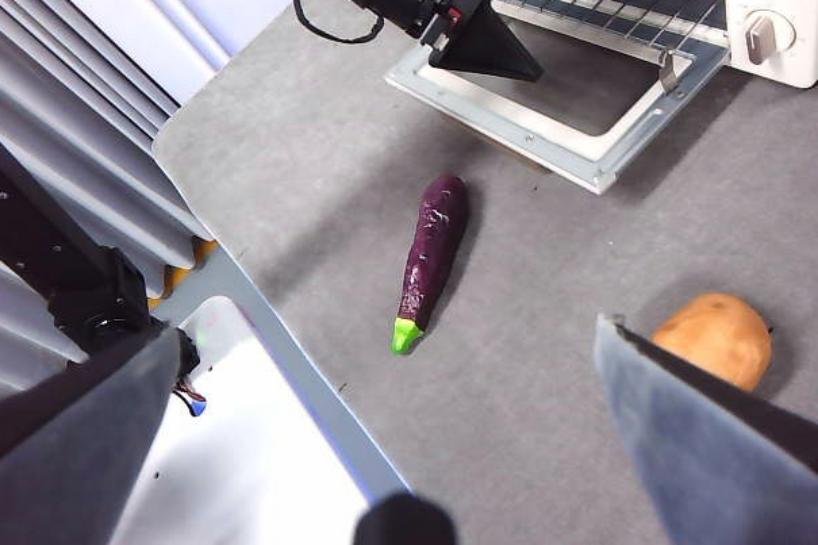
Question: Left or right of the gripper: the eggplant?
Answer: right

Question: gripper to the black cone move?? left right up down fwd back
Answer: right by 3.2 inches, up by 0.9 inches, forward by 14.5 inches

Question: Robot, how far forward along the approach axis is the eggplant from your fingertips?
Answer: 14.8 inches

